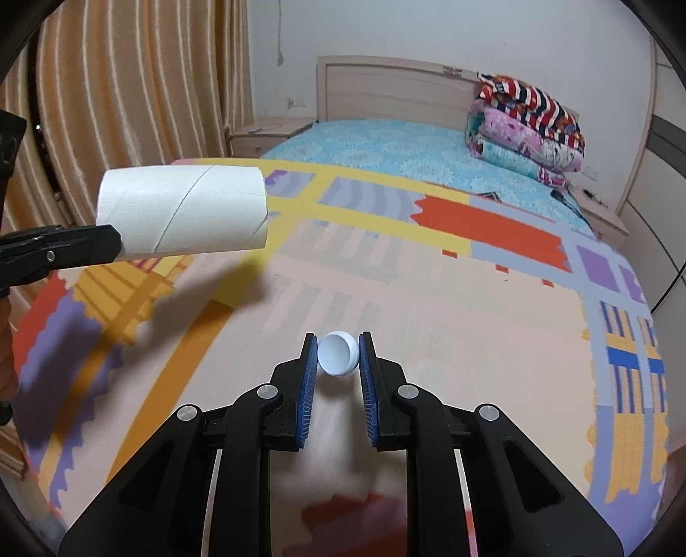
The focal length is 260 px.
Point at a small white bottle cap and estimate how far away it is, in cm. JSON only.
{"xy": [337, 351], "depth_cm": 11.4}
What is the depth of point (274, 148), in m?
1.216
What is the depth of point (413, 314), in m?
0.174
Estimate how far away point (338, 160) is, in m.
0.998
